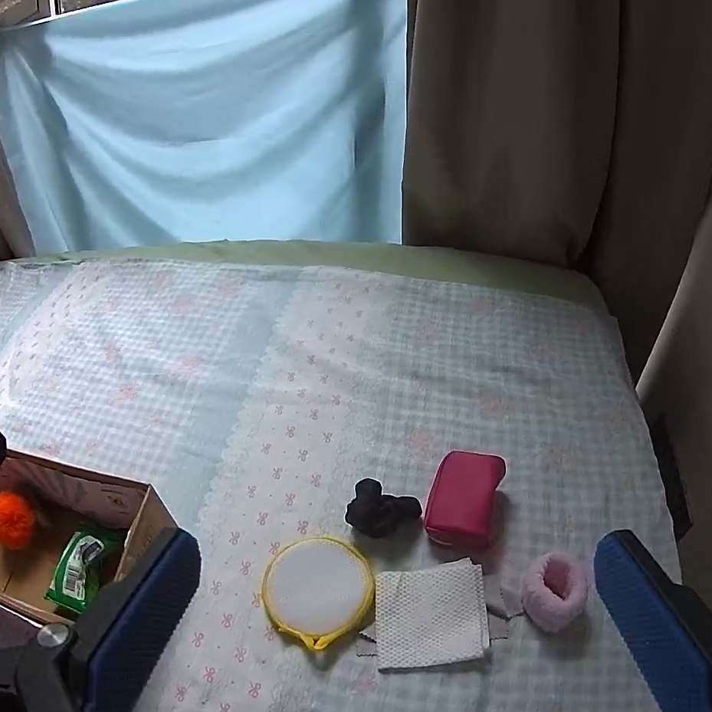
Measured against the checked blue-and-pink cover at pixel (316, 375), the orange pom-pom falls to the left in the image.
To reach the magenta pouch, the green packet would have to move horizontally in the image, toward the right.
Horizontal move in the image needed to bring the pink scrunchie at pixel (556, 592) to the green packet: left.
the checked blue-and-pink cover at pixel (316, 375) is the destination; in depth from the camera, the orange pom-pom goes farther
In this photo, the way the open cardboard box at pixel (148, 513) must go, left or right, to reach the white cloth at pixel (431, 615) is right.
